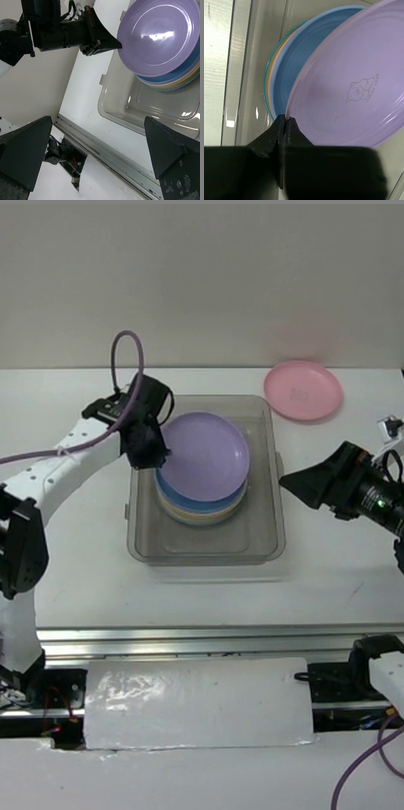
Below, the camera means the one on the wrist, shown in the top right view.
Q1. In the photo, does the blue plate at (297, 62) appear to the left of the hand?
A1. No

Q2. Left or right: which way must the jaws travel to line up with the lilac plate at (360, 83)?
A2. Right

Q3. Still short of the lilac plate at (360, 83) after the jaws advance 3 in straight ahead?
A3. No

